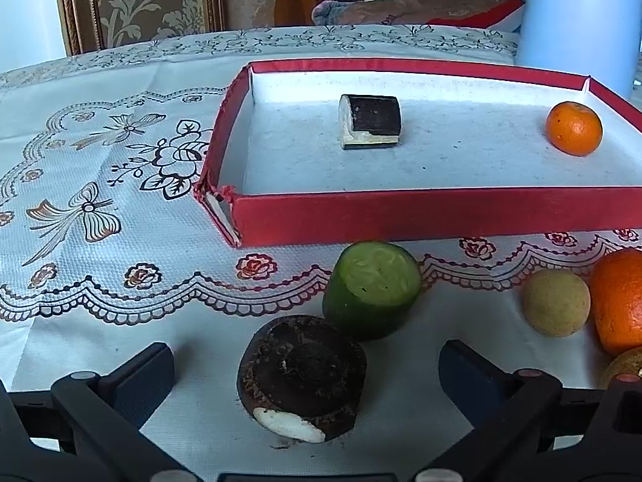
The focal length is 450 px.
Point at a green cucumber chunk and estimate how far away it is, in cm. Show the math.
Location: (372, 289)
Edges: (334, 265), (407, 311)
Apparent size = √((407 - 334)² + (311 - 265)²) = 86 px
Physical size ≈ 3.1 cm
Distance = focal length · physical size / apparent size = 450 · 3.1 / 86 = 16.2 cm
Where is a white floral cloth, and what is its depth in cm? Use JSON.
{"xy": [9, 213], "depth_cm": 24.1}
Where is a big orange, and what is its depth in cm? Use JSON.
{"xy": [629, 300], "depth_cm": 13.6}
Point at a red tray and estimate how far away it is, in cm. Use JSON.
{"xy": [481, 210], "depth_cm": 19.9}
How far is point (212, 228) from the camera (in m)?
0.224
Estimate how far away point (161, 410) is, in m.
0.144
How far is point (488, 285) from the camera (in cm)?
19.0
